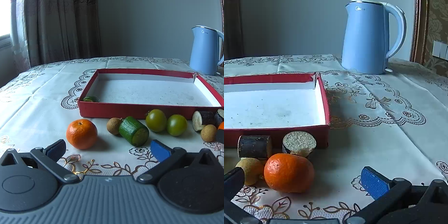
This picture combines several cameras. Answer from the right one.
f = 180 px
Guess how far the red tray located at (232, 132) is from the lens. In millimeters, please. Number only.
183

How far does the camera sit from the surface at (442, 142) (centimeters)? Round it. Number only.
26

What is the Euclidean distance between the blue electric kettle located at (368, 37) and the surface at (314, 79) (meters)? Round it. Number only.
0.25

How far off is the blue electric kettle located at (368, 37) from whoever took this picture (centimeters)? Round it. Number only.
50

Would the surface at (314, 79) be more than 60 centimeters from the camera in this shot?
Nope

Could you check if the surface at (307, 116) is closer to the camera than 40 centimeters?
Yep

